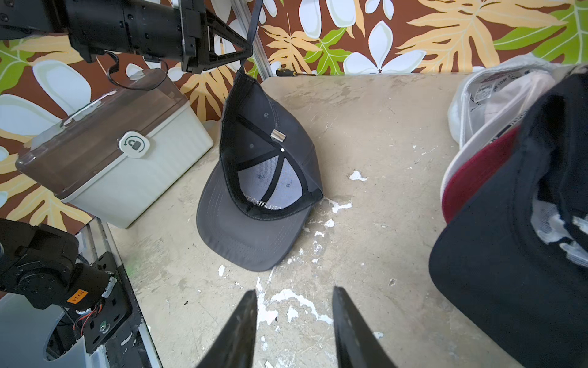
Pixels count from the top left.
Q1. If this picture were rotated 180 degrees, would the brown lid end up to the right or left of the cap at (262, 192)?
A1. right

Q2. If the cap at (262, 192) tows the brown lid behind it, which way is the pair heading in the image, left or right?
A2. right

